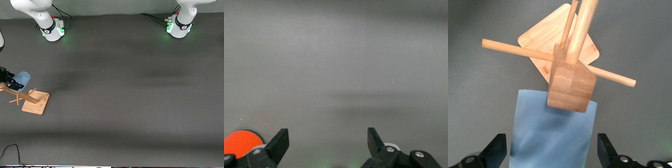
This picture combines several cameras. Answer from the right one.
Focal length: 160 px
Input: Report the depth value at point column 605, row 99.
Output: 463 mm
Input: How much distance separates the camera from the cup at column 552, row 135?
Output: 127 mm
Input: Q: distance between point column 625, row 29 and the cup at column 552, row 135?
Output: 381 mm
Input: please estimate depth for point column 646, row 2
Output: 391 mm
